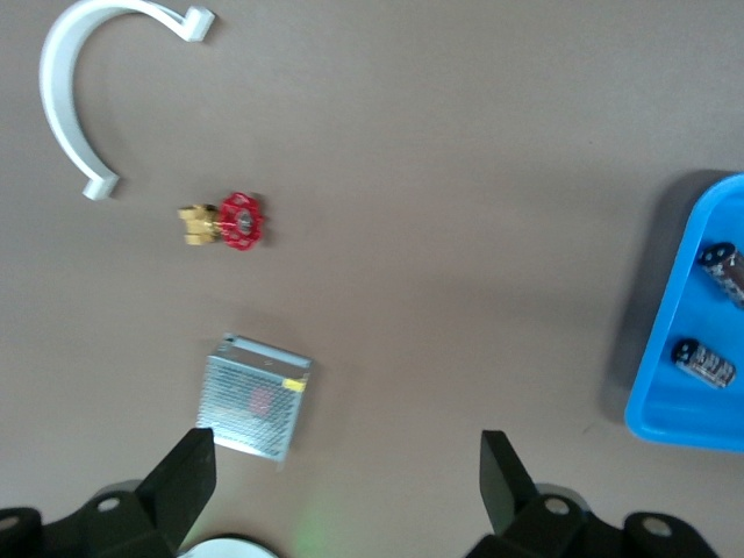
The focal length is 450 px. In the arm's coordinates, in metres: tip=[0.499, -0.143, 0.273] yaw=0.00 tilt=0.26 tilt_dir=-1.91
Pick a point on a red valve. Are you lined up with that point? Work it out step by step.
Red valve: pixel (241, 217)
Where the gripper would land: (391, 250)
Error right in the image ~ -0.130 m
Error up in the image ~ 0.039 m
Image right, in the arm's axes = (cos(yaw), sin(yaw)) = (cos(0.00), sin(0.00)) = (1.000, 0.000)
Image up, in the arm's axes = (-sin(yaw), cos(yaw)) = (0.000, 1.000)
Move = error right * image right + error up * image up = -0.130 * (1.000, 0.000) + 0.039 * (0.000, 1.000) = (-0.130, 0.039) m
New position = tip + move = (0.499, -0.143) + (-0.130, 0.039) = (0.369, -0.104) m
Length of the move = sqrt((-0.130)**2 + 0.039**2) = 0.136 m
Lined up (within 0.02 m)? 0.136 >= 0.02, so no
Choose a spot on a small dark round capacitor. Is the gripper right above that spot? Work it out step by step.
Small dark round capacitor: pixel (693, 357)
Where the gripper would land: (391, 250)
Error right in the image ~ 0.278 m
Error up in the image ~ -0.090 m
Image right, in the arm's axes = (cos(yaw), sin(yaw)) = (cos(0.00), sin(0.00)) = (1.000, 0.000)
Image up, in the arm's axes = (-sin(yaw), cos(yaw)) = (0.000, 1.000)
Move = error right * image right + error up * image up = 0.278 * (1.000, 0.000) + (-0.090) * (0.000, 1.000) = (0.278, -0.090) m
New position = tip + move = (0.499, -0.143) + (0.278, -0.090) = (0.777, -0.233) m
Length of the move = sqrt(0.278**2 + (-0.090)**2) = 0.292 m
Lined up (within 0.02 m)? 0.292 >= 0.02, so no
